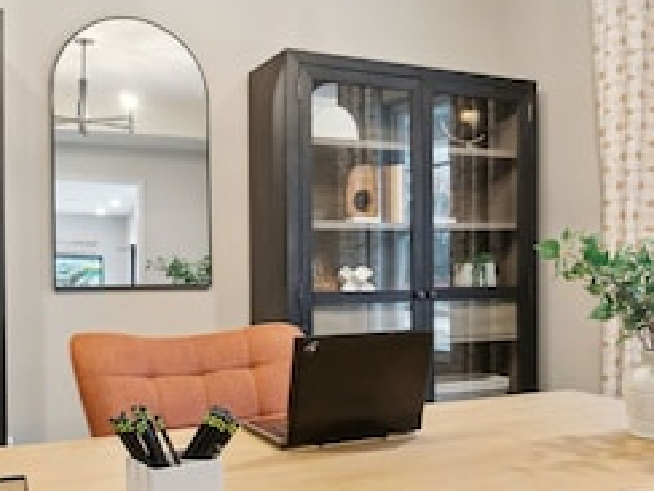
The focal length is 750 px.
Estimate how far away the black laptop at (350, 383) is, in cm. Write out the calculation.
Edge pixels: (244, 426), (424, 413)
Real span ≈ 35.5 cm
Span in pixels = √((424 − 244)² + (426 − 413)²) = 180 px
Distance from the camera = focal length × real span ÷ span in pixels = 750 × 35.5 ÷ 180 = 147.9 cm
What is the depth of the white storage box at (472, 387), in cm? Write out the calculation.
Edge pixels: (434, 389), (510, 381)
Real span ≈ 34.5 cm
Span in pixels = √((510 − 434)² + (389 − 381)²) = 76 px
Distance from the camera = focal length × real span ÷ span in pixels = 750 × 34.5 ÷ 76 = 340.5 cm
